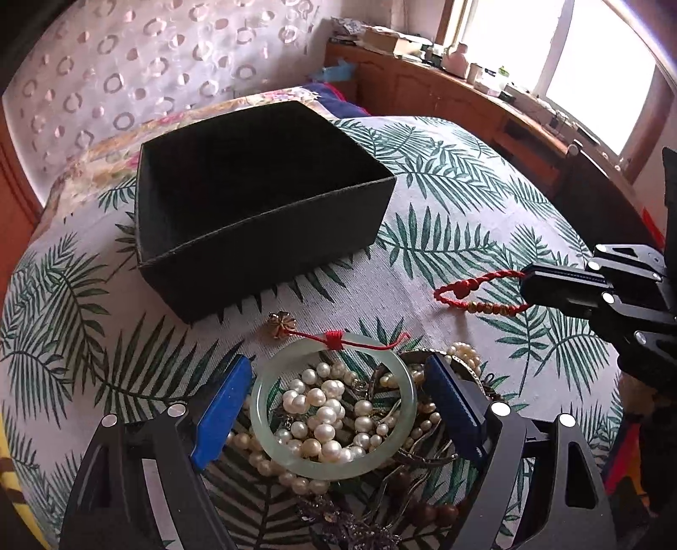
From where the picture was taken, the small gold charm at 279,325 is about 5 inches away.
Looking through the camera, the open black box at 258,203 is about 7 inches away.
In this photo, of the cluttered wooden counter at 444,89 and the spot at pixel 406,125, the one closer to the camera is the spot at pixel 406,125.
